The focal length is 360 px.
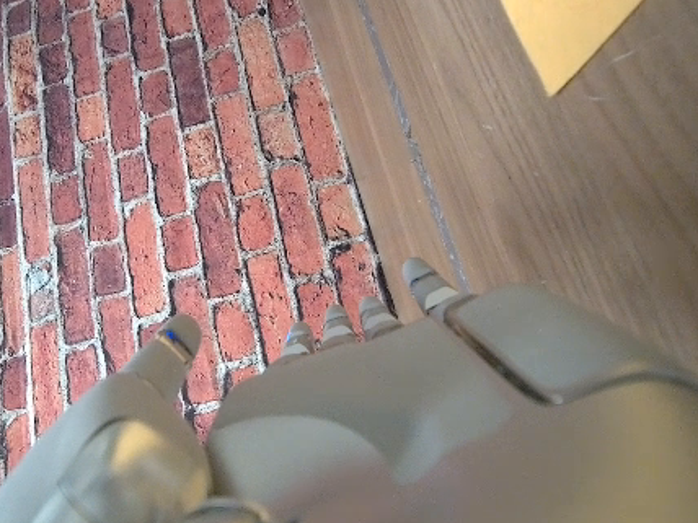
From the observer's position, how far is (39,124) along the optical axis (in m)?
0.62

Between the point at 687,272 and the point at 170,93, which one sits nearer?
the point at 687,272

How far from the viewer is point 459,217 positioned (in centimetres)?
29.0

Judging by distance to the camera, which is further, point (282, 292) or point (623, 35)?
point (282, 292)

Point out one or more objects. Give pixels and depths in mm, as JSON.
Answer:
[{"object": "sheet", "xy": [574, 17], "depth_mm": 153}]

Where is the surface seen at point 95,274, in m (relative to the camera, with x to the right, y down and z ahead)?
(-0.448, 0.021, 0.569)

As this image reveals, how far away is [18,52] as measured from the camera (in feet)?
2.15

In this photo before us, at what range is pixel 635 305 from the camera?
16.6 centimetres

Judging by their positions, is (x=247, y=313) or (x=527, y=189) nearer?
(x=527, y=189)

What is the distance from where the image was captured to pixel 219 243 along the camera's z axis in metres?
0.58

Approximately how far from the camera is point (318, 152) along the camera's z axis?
0.62 metres

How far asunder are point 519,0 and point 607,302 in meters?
0.13

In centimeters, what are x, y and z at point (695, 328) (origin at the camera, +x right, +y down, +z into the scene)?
(11.2, 2.0, 14.6)

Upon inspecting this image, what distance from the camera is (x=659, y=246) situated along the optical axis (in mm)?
150

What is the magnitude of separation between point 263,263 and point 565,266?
0.46 metres

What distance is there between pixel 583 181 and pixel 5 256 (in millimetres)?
845

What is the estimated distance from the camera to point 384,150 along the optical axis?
0.42 metres

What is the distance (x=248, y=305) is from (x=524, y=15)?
0.49 m
